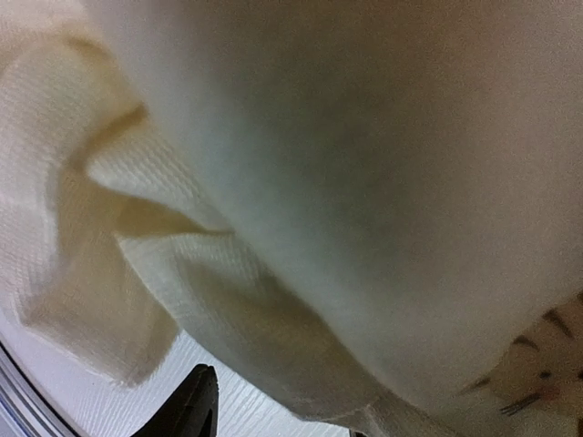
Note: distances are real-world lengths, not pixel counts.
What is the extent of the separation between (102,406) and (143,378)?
0.198 ft

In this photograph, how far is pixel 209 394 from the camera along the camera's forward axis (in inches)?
3.68

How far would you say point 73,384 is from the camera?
18.9 centimetres

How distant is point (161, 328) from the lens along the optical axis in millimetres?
175

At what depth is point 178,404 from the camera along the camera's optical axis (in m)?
0.068

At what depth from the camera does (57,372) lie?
19.2 cm

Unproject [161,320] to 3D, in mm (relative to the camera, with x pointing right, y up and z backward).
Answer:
(-76, -62, -176)

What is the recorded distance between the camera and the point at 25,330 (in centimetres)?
19.9

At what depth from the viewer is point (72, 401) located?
0.621 feet

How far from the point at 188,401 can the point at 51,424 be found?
263 mm

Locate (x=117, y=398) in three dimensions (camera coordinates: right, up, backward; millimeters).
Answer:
(-123, -131, -181)

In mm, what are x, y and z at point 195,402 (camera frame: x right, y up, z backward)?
(-26, -53, -77)

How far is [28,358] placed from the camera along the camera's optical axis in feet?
0.654

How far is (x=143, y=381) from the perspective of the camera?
177 mm
